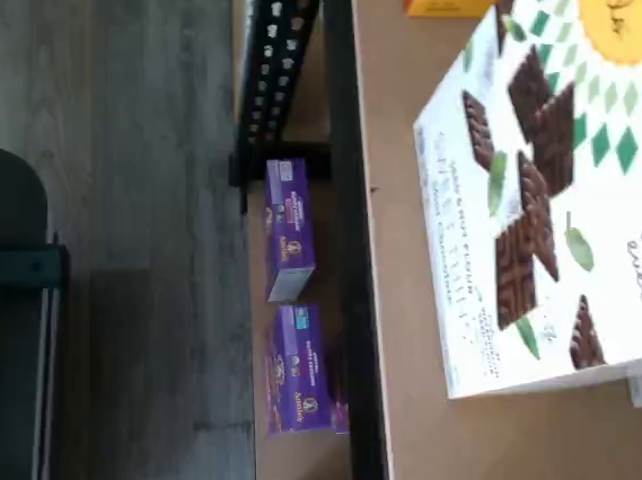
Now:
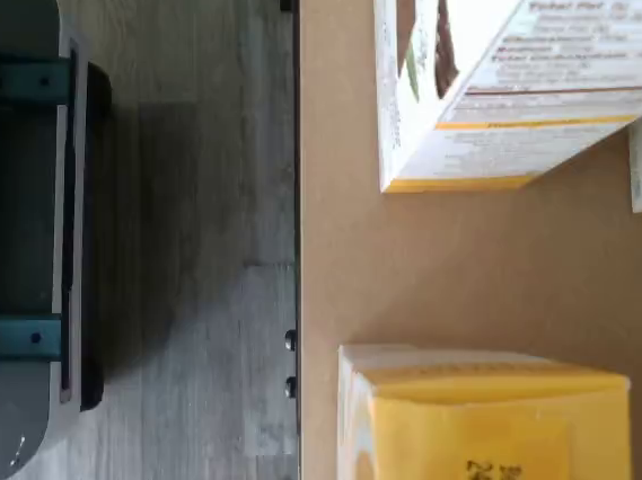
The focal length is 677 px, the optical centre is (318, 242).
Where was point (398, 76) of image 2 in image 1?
[499, 329]
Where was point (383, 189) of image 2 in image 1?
[453, 396]
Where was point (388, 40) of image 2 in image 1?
[478, 297]
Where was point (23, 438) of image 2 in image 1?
out of view
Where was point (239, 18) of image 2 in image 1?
[190, 192]
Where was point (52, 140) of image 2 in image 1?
[36, 320]
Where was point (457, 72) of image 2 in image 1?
[604, 363]
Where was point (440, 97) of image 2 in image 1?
[577, 368]
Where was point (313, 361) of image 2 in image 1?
out of view
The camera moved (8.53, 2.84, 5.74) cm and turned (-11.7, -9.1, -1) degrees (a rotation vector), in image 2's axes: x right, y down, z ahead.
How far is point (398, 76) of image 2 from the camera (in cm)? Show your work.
Match in image 1: (499, 329)
Lens distortion: small
With the camera's turn undone = (499, 329) rotated by (11.7, 9.1, 1) degrees = (619, 195)
Disparity in x = 619 - 398 = 221 px
Pixels from centre = 619 - 318 = 301 px
Depth = (focal length * move right - pixels from centre * move ahead) / disparity = (677 * 8.53 - 301 * 5.74) / 221 = (5774.81 - 1727.74) / 221 = 4047.07 / 221 = 18.3 cm
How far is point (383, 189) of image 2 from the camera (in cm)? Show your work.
Match in image 1: (453, 396)
Lens distortion: small
With the camera's turn undone = (453, 396) rotated by (11.7, 9.1, 1) degrees = (563, 262)
Disparity in x = 563 - 383 = 180 px
Pixels from centre = 563 - 318 = 245 px
Depth = (focal length * move right - pixels from centre * move ahead) / disparity = (677 * 8.53 - 245 * 5.74) / 180 = (5774.81 - 1406.3) / 180 = 4368.51 / 180 = 24.3 cm
